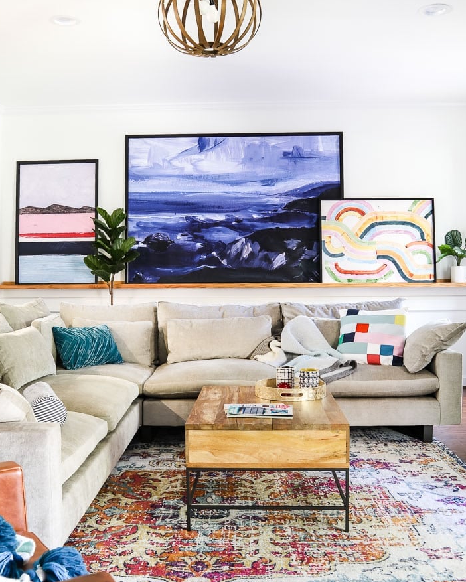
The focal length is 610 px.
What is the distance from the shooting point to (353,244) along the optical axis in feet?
18.6

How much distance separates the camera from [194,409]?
2.87 m

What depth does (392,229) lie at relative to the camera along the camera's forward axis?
18.6 feet

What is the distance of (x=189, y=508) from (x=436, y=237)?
160 inches

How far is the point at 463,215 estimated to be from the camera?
575 cm

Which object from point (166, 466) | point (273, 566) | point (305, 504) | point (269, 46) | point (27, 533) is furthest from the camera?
point (269, 46)

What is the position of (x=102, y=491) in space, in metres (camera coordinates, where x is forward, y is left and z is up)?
(2.97, 0.63, -0.97)

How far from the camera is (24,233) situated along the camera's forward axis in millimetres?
5789

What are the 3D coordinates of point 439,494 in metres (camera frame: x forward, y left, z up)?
(2.91, -0.98, -0.97)

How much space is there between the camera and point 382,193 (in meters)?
5.75

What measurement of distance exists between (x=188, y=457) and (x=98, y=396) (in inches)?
31.3

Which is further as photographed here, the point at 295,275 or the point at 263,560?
the point at 295,275

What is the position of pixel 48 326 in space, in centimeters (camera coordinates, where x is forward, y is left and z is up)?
(394, 118, -23)

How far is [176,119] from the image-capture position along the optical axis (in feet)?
18.9

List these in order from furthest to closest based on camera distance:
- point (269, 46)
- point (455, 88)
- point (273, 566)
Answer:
point (455, 88) > point (269, 46) > point (273, 566)

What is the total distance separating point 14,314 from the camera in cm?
381

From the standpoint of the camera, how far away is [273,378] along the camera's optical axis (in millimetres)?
3452

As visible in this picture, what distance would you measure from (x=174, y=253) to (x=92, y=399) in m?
2.78

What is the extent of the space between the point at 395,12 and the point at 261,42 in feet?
3.02

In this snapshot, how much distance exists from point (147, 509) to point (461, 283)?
3923 millimetres

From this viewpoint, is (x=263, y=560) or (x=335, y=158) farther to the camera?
(x=335, y=158)

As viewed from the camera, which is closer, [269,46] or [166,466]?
[166,466]

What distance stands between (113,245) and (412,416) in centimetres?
289
